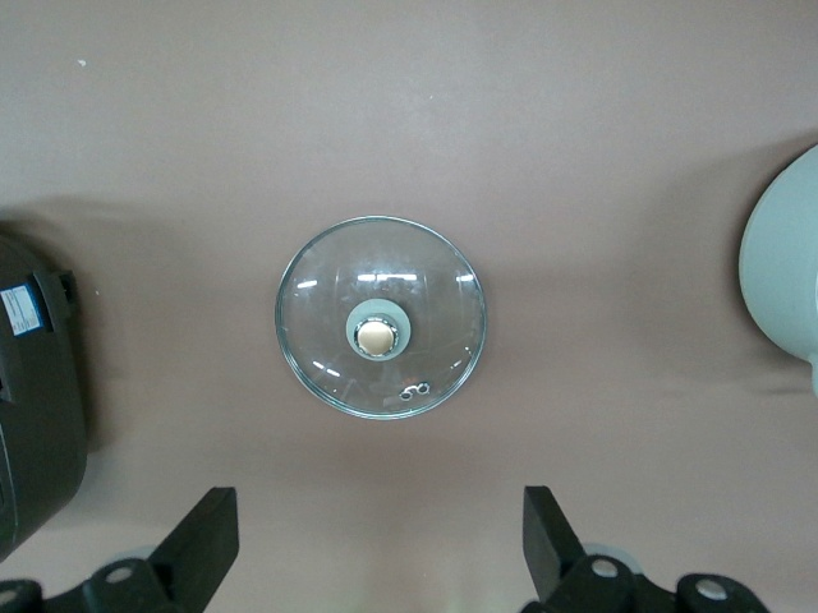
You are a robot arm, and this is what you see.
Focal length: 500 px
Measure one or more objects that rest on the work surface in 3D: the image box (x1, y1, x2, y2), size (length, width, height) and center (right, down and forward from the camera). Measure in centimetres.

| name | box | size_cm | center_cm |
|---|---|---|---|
| glass pot lid | [276, 216, 486, 419] | [23.4, 23.1, 6.0] | [-3.3, 2.6, 54.0] |

